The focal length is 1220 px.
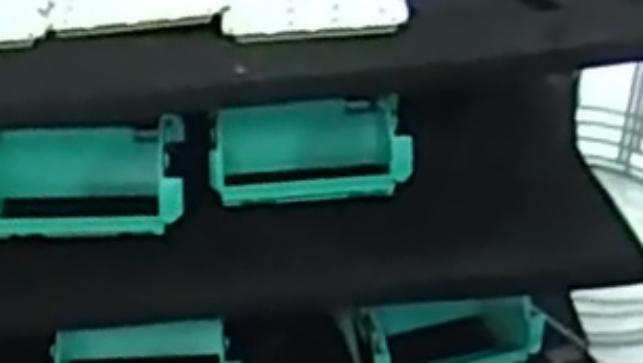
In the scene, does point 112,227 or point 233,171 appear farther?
point 233,171

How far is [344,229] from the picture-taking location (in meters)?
0.429

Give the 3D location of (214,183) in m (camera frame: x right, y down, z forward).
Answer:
(-0.037, 0.001, 0.422)

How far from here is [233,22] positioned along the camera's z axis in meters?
0.434

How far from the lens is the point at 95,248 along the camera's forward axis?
41.4cm

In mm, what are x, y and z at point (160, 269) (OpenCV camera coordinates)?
(-54, 30, 409)

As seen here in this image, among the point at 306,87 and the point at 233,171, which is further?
the point at 233,171

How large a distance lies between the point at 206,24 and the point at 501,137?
119 millimetres

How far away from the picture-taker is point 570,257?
0.425m

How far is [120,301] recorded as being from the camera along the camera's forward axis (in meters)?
0.405

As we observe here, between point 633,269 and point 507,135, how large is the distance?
0.067m

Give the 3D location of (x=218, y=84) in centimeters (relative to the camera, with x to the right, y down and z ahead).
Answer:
(-3.3, -3.1, 39.1)

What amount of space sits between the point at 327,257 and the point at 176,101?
0.250ft

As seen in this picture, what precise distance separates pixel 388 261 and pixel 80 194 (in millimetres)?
115

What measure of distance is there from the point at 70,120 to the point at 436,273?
0.436 ft

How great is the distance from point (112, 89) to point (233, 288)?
0.257 feet

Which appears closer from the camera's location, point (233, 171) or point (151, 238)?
point (151, 238)

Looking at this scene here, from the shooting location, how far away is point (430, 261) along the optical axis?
0.419 m

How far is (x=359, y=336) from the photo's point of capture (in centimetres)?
47.0

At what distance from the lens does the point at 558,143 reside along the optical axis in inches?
18.46

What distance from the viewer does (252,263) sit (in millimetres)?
414
